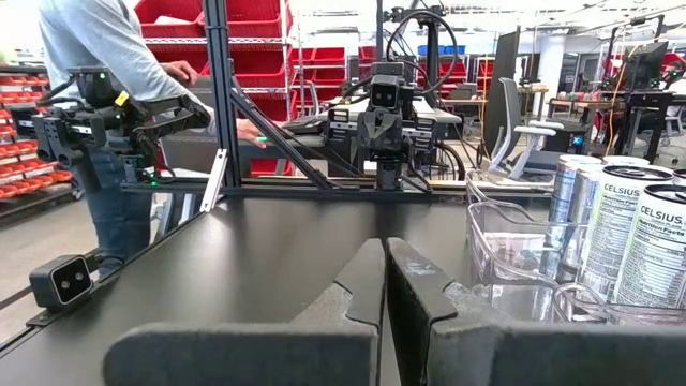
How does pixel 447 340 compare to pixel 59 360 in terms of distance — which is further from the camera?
pixel 59 360

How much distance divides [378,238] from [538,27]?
5.223 meters

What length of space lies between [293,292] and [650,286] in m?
0.349

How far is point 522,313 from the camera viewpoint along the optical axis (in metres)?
0.377

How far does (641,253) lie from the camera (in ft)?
0.924

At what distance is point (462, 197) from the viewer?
765 millimetres

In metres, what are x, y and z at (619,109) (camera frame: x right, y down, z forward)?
(3.381, -1.076, 4.301)

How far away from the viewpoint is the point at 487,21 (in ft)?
15.434

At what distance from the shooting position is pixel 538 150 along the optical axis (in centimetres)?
277.8

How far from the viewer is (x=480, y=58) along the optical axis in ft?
16.020

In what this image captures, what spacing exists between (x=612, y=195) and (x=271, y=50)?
2440 mm

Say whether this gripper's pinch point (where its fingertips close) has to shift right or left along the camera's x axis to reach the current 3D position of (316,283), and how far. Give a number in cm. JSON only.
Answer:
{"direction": "left", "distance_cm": 5.0}

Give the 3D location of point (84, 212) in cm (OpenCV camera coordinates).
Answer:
(-249.4, 15.7, 327.0)

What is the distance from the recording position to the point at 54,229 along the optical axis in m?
2.877

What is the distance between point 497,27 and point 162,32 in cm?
419.7

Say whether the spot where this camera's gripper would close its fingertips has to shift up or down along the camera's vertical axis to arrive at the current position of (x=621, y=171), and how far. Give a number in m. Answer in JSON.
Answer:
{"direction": "up", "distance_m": 0.044}

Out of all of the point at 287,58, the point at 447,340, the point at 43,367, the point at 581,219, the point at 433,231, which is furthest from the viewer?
the point at 287,58

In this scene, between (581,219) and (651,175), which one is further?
(581,219)

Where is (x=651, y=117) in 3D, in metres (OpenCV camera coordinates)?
(3.761, -0.977, 4.278)

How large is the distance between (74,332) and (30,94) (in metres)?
4.174

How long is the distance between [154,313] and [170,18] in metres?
2.732

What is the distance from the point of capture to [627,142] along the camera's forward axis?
435.5 centimetres

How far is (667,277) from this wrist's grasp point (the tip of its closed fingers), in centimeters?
29.3

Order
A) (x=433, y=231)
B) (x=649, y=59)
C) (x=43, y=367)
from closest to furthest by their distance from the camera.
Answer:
(x=43, y=367)
(x=433, y=231)
(x=649, y=59)

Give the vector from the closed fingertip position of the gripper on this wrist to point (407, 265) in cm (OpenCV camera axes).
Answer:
(0.4, -0.2, -2.5)

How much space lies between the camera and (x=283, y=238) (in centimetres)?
58.0
